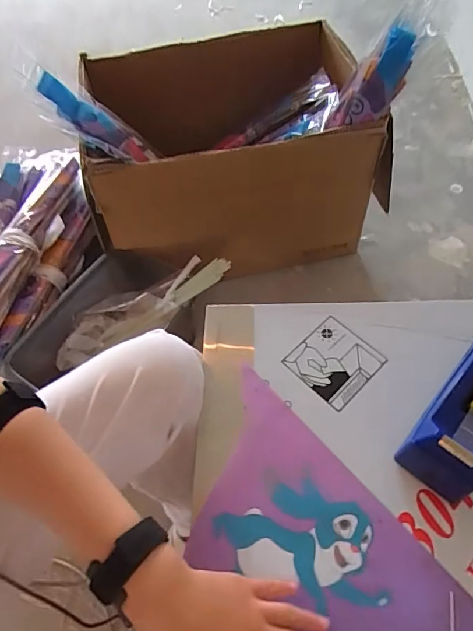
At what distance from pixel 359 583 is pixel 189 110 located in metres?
1.140

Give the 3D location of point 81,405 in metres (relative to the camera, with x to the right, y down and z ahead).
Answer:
(-0.151, 0.088, 0.433)

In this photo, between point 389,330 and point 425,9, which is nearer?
point 389,330

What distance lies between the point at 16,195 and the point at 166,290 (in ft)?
1.834

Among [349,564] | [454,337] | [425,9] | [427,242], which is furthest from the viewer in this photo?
[427,242]

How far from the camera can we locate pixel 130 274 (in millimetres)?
1073

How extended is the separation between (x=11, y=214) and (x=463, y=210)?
123.7 centimetres

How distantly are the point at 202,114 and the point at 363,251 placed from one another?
1.884 ft

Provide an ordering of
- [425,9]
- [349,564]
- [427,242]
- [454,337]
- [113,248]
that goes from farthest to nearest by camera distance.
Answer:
[427,242]
[113,248]
[425,9]
[454,337]
[349,564]

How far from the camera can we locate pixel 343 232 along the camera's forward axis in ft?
3.548

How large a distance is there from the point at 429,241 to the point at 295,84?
53.9 centimetres

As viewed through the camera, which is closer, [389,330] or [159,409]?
[159,409]

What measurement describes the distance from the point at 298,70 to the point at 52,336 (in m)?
0.862

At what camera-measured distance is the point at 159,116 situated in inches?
47.01

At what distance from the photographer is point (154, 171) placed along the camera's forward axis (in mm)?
877

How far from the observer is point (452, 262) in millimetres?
1159

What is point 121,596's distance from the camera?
0.311 metres

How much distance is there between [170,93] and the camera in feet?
3.807

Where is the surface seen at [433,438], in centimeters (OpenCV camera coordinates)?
(17.5, 10.9, 39.6)

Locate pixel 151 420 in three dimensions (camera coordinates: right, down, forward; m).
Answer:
(-0.086, 0.107, 0.452)

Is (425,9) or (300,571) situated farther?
(425,9)

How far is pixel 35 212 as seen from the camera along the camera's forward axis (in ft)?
3.617

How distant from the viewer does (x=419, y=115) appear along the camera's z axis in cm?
146.6
